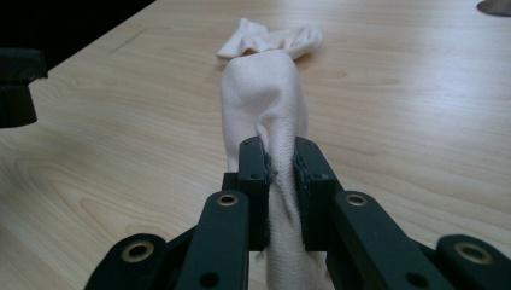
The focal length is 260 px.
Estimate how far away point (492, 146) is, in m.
0.187
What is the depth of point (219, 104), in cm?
27.2
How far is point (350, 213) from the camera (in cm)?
6.4
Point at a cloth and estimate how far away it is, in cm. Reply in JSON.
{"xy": [251, 39], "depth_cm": 29.3}
